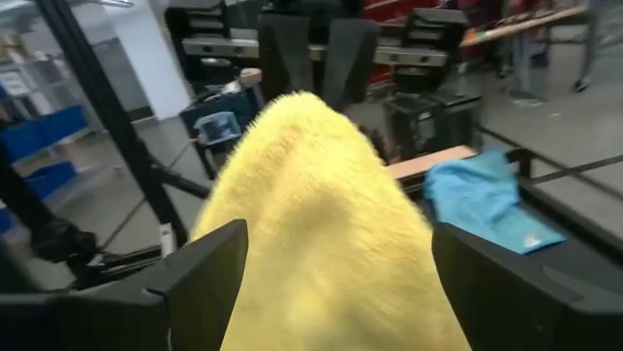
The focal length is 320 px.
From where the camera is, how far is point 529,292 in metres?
0.065

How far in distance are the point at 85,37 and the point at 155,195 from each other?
305 millimetres

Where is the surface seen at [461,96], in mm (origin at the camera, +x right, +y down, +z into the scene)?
(1025, -553, 2145)

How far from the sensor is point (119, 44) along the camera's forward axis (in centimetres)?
411.8

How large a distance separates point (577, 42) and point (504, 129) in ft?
4.563

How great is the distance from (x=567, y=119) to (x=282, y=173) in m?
3.284

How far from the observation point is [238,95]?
2566 millimetres

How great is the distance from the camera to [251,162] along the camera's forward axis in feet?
0.425

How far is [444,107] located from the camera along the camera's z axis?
2101 millimetres

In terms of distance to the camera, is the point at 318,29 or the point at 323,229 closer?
the point at 323,229

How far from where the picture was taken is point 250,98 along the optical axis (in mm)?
2646

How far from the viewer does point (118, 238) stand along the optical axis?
9.002 ft

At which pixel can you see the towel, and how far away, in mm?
[321, 196], 118 mm

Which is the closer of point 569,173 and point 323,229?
point 323,229

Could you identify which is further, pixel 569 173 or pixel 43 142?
pixel 43 142

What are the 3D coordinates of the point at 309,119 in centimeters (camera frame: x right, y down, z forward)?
(-0.1, -2.4, 13.0)

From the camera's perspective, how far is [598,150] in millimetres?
2114

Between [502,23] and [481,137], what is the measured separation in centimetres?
139.8
